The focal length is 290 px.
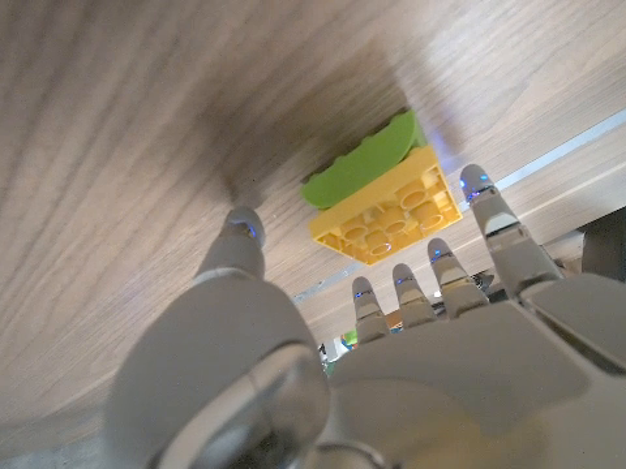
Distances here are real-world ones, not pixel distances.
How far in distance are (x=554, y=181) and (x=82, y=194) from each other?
31.8 cm

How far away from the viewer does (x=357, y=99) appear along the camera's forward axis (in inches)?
4.72

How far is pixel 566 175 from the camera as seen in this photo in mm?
223

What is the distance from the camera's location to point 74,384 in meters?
0.360

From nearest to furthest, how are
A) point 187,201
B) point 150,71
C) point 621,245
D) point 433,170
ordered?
point 150,71 → point 433,170 → point 187,201 → point 621,245

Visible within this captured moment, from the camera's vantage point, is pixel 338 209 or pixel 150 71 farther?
pixel 338 209

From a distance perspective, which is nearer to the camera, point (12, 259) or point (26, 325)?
point (12, 259)

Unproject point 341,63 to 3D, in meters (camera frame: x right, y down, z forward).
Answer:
(0.011, -0.056, 0.106)

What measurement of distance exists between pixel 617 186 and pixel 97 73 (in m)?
0.430

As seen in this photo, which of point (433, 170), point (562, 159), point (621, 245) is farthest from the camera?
point (621, 245)

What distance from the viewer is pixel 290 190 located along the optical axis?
15.8 centimetres

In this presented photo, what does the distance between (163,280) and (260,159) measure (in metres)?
0.121

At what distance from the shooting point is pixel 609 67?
134mm

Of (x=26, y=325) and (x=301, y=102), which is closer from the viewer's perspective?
(x=301, y=102)

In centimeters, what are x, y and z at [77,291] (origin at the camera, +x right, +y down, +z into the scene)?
(-14.2, 3.2, 19.3)

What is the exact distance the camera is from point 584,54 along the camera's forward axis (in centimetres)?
12.4

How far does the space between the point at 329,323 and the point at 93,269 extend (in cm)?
33.8

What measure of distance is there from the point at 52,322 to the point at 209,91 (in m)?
0.210

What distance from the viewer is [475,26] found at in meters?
0.104

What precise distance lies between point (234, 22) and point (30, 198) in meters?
0.105

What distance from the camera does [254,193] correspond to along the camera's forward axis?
154 millimetres

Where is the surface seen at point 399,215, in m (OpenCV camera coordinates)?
(0.044, -0.009, 0.142)

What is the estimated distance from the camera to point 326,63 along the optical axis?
0.345 feet
